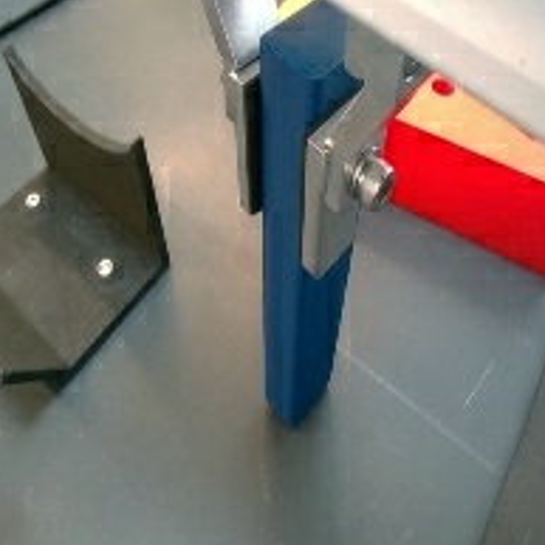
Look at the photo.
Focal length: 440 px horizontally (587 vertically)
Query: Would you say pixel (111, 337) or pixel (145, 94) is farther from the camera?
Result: pixel (145, 94)
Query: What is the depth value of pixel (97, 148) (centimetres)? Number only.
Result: 24.9
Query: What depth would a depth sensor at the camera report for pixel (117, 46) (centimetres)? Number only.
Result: 41.2
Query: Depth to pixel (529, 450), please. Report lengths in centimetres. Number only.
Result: 20.5
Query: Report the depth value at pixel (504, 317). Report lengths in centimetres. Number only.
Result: 25.9
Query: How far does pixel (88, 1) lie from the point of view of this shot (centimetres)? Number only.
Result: 45.5
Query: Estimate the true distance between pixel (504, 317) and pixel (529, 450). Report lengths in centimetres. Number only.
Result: 7.1
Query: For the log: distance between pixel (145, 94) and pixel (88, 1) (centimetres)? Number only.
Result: 14.8
